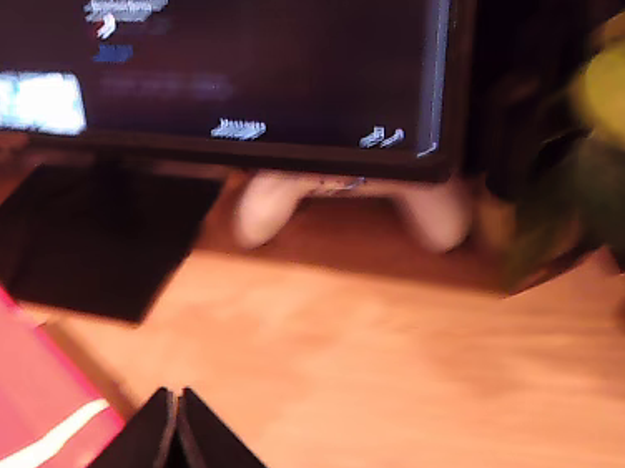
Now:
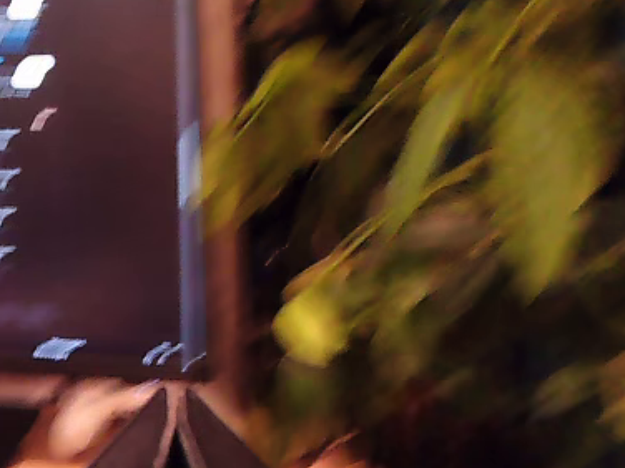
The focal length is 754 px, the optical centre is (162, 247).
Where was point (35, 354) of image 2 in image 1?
[215, 132]
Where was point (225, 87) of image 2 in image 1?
out of view
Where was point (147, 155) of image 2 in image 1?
out of view
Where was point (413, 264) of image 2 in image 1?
out of view
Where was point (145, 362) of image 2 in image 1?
[365, 148]
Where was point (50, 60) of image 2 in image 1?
out of view
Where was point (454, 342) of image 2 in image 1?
out of view
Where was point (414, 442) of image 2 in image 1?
out of view
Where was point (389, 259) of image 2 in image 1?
out of view
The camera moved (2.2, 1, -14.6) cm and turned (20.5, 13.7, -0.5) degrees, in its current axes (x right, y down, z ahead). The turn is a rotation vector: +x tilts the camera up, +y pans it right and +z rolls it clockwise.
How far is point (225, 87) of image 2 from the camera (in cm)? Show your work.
Match in image 1: out of view, so can't triangulate
Estimated depth ~ 54.0 cm
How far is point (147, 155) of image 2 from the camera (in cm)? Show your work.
Match in image 1: out of view, so can't triangulate
Estimated depth ~ 51.9 cm
